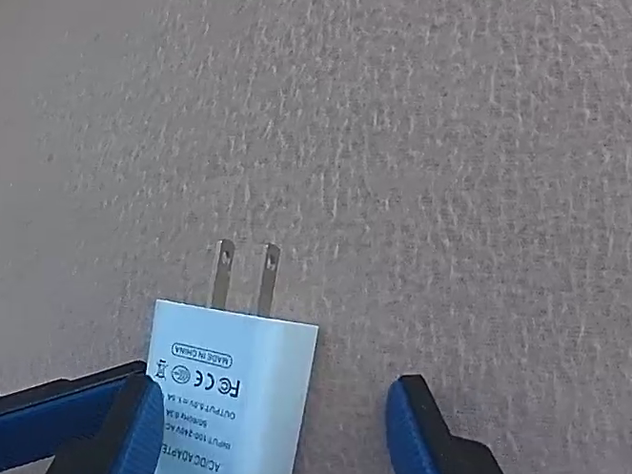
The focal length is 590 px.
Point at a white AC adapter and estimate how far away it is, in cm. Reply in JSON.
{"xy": [234, 375], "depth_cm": 12.2}
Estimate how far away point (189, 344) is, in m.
0.129
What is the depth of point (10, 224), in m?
0.208
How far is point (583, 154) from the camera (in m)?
0.115
